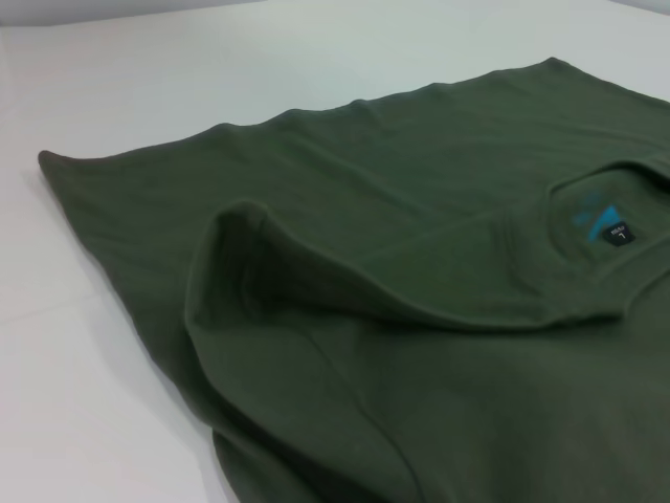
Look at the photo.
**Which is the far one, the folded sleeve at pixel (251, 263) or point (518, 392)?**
folded sleeve at pixel (251, 263)

